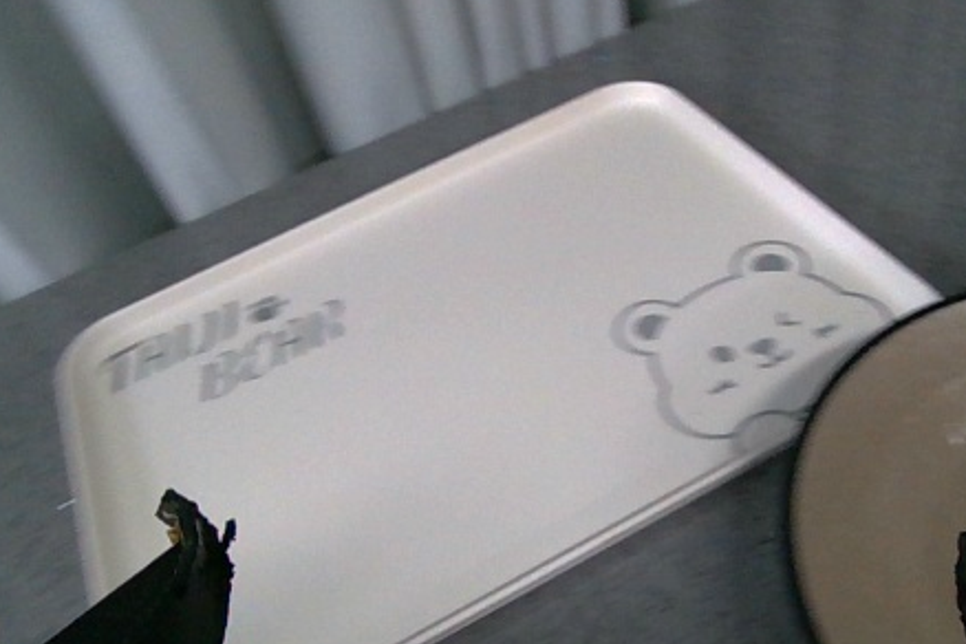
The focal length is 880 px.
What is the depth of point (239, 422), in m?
0.442
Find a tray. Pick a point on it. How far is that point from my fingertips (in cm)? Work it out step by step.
Where the fingertips would meet: at (581, 560), depth ≈ 10.2 cm
Tray: at (457, 382), depth ≈ 43.2 cm
Forward = object depth - fingertip depth = 43.2 - 10.2 = 33.0 cm
Right of the fingertips ≈ -3.1 cm
Down from the fingertips ≈ -1.7 cm
Straight-line distance = √(forward² + right² + down²) = √(33.0² + (-3.1)² + (-1.7)²) = 33.2 cm
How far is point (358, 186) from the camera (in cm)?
55.8
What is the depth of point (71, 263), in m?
0.554
